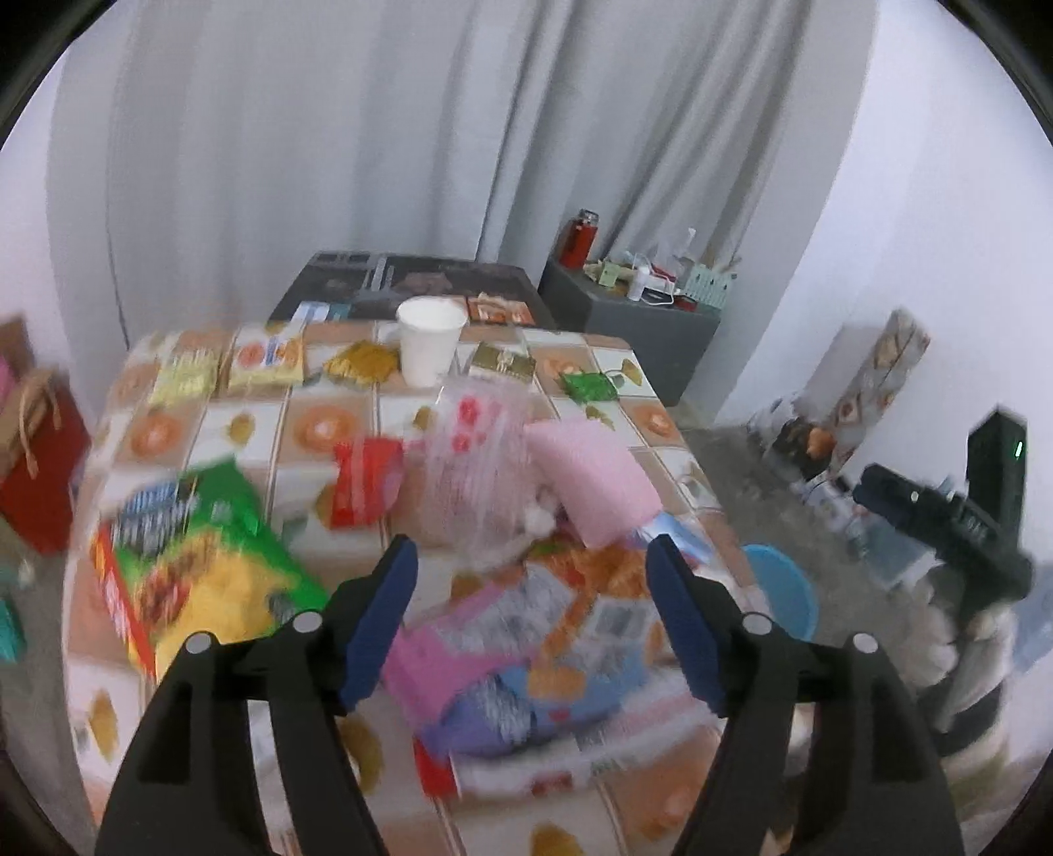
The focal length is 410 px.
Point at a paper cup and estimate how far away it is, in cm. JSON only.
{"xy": [431, 346], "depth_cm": 39.2}
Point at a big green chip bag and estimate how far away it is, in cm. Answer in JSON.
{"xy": [197, 579], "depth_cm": 16.8}
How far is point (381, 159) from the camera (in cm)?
79.2
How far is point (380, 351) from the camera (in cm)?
43.9
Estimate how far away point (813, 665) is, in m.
0.056
